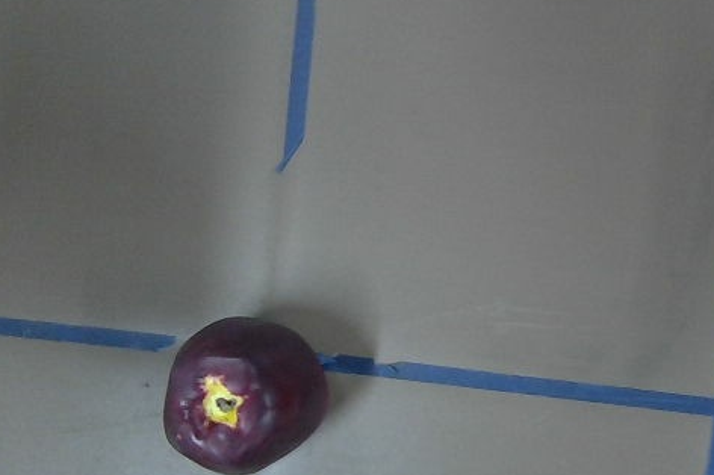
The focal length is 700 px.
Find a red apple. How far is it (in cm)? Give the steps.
Location: (248, 384)
Edge pixels: (169, 382), (324, 413)
Size in pixels = √((324 − 169)² + (413 − 382)²) = 158 px
Physical size ≈ 7.3 cm
Distance = focal length × physical size / size in pixels = 700 × 7.3 / 158 = 32.3 cm
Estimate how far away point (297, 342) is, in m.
0.347
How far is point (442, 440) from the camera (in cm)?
38.5
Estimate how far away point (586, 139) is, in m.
0.366
